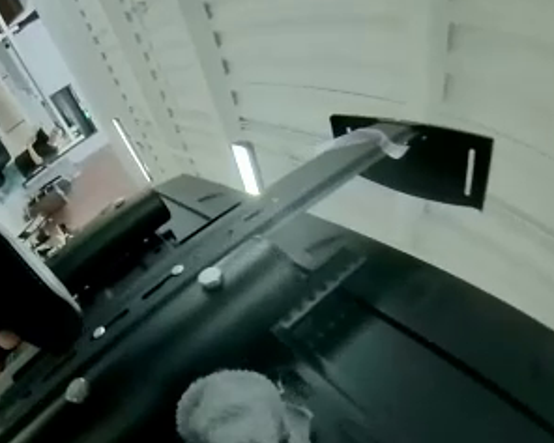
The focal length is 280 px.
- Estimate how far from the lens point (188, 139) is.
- 3.737 m
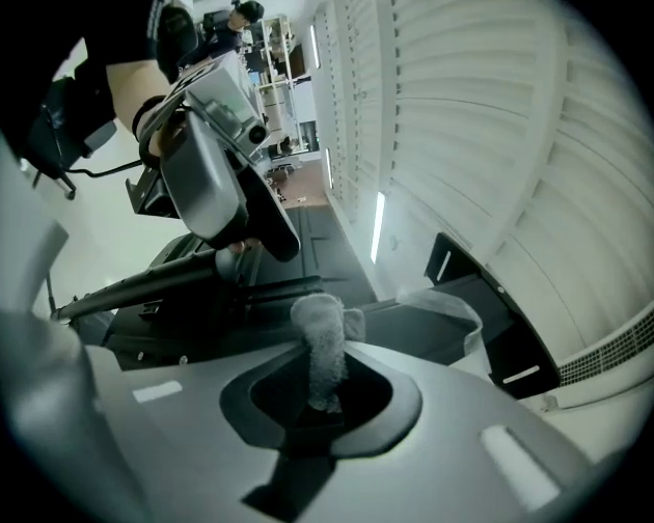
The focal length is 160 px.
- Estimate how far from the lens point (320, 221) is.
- 0.513 m
